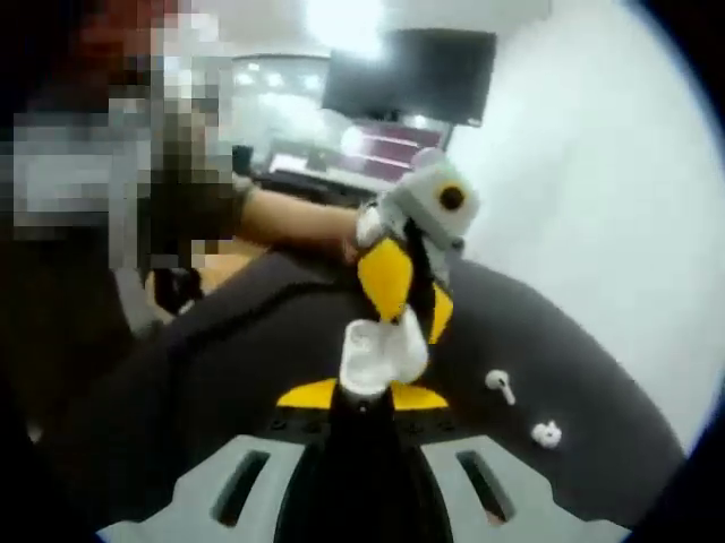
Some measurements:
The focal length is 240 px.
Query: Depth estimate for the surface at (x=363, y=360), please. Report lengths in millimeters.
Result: roughly 100 millimeters
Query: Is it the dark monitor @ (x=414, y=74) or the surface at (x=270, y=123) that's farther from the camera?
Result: the surface at (x=270, y=123)
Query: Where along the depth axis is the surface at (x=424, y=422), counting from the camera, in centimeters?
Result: roughly 7.0 centimeters
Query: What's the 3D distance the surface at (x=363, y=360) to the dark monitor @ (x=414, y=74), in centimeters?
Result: roughly 81.1 centimeters
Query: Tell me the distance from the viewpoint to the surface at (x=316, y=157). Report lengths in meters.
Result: roughly 2.302 meters
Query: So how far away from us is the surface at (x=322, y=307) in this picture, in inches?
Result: roughly 7.8 inches
